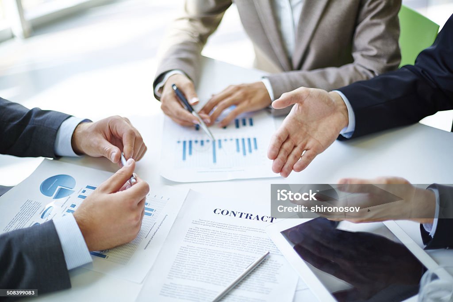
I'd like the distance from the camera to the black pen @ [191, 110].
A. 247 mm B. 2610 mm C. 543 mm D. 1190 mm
D. 1190 mm

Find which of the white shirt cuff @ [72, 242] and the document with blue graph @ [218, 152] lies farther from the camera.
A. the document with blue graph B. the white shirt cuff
A. the document with blue graph

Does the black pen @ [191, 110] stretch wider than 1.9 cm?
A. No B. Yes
A. No

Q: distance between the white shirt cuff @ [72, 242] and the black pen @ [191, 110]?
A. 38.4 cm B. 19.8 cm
A. 38.4 cm

